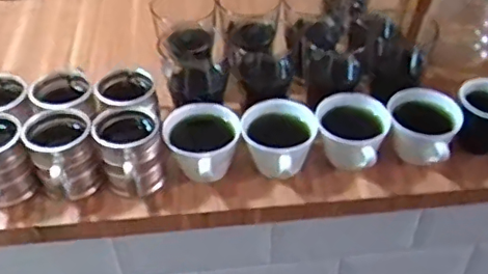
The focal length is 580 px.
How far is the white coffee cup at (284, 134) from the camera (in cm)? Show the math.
Endpoints: (279, 99), (279, 179)
Actual span ≈ 10.1 cm
Span in pixels = 179 − 99 = 80 px
Distance from the camera = focal length × actual span ÷ span in pixels = 580 × 10.1 ÷ 80 = 73.2 cm
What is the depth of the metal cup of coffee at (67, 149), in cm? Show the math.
Endpoints: (49, 110), (72, 201)
Actual span ≈ 11.0 cm
Span in pixels = √((72 − 49)² + (201 − 110)²) = 94 px
Distance from the camera = focal length × actual span ÷ span in pixels = 580 × 11.0 ÷ 94 = 67.9 cm
